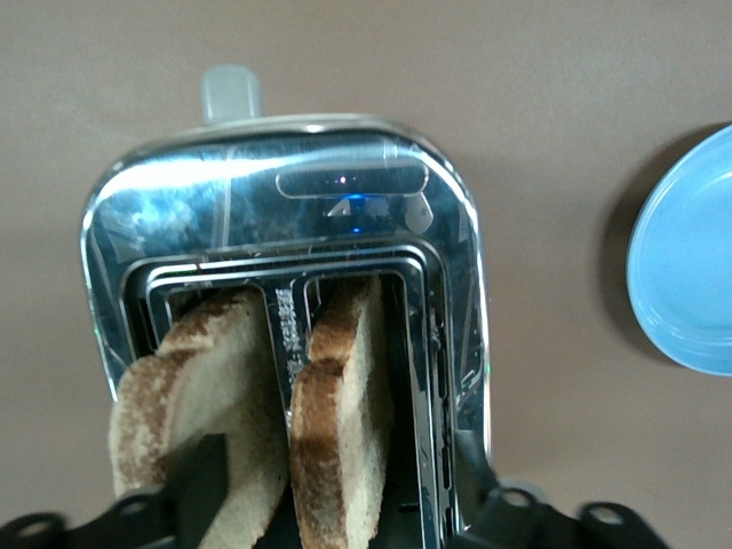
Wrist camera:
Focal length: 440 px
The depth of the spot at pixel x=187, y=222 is 15.7cm.
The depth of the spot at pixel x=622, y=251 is 34.5cm.
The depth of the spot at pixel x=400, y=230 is 15.6cm.
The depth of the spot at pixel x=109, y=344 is 16.9cm.
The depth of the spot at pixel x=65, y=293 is 35.0cm.
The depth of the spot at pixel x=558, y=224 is 33.9cm.
